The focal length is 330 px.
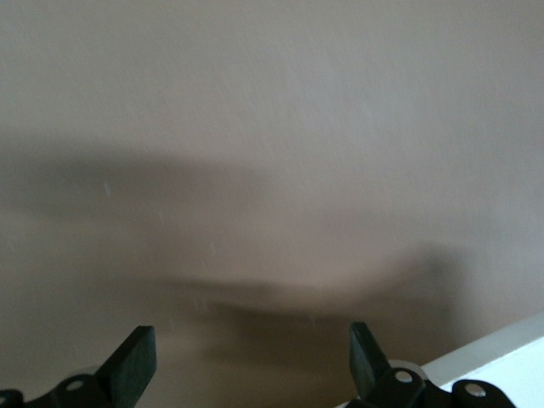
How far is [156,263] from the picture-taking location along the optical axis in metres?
0.181

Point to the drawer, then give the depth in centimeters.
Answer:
(501, 361), 16.3 centimeters

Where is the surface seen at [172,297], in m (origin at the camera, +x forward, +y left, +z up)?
(0.187, 0.058, -0.051)

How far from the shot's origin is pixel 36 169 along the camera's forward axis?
0.161m

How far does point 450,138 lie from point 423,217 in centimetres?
4.8

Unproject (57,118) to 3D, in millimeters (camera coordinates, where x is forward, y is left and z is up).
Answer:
(157, 105, 43)

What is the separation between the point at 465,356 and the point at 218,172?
0.509 ft

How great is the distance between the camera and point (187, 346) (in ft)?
0.643

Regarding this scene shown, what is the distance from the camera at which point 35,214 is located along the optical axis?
166 millimetres

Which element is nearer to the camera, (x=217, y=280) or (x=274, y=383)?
(x=217, y=280)

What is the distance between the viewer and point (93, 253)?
0.175 m

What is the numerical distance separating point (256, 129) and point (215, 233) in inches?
2.38

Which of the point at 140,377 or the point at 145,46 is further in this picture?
the point at 145,46

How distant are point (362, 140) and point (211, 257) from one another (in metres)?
0.106

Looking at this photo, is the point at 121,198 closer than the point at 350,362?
No

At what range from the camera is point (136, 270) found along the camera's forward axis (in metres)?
0.180

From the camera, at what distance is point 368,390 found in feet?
0.379

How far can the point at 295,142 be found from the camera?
0.581 feet
